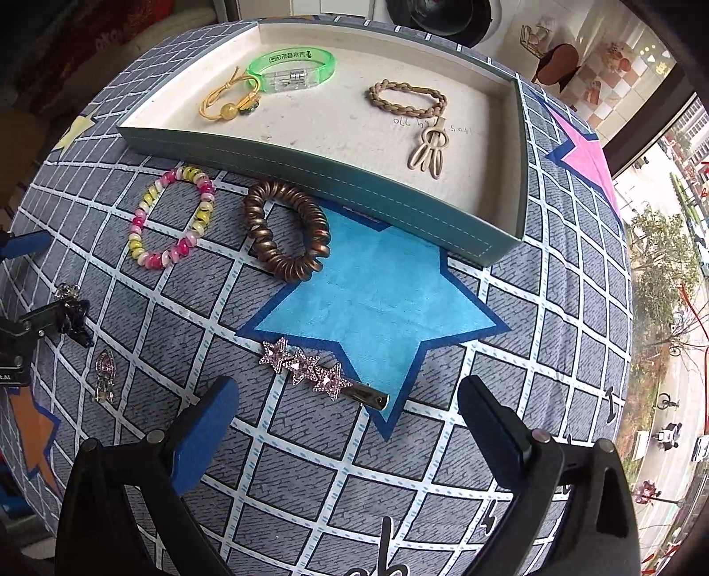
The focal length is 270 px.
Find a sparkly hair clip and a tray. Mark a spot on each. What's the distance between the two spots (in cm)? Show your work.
Sparkly hair clip: at (328, 380), depth ≈ 12.2 cm
Tray: at (323, 138), depth ≈ 15.3 cm
Offset across the image ≈ 14.2 cm
Depth offset = 15.3 − 12.2 = 3.1 cm
Distance = √(offset across the image² + depth offset²) = √(14.2² + 3.1²) = 14.5 cm
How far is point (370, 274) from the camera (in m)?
0.14
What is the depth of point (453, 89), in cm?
18.1
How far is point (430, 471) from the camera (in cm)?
11.4
